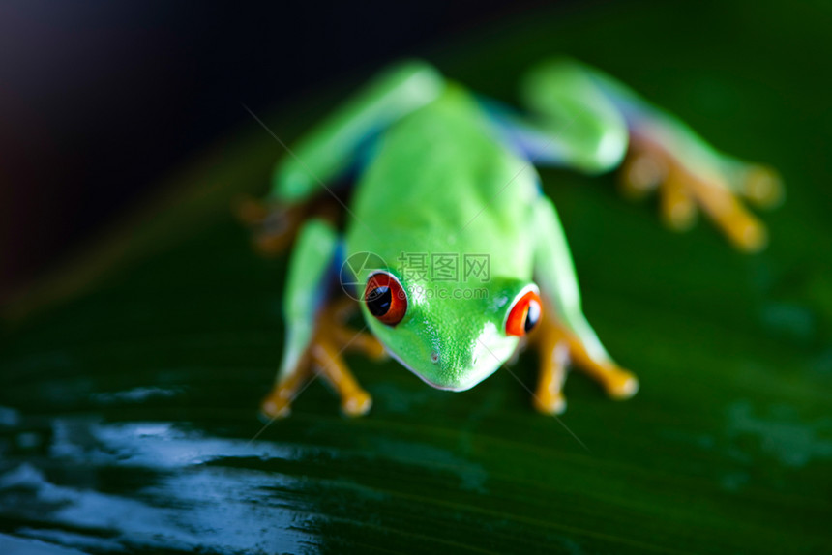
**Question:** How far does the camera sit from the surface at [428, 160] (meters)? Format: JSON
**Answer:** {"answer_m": 0.098}

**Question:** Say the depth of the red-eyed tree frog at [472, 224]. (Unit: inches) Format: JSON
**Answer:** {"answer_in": 3.4}

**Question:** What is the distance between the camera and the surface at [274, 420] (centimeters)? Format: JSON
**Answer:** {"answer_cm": 8.5}

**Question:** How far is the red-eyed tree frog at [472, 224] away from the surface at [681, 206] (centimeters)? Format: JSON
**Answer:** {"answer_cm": 3.1}

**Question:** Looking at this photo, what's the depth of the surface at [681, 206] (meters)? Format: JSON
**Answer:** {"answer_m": 0.106}

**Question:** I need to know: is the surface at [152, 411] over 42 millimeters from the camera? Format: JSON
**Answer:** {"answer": true}

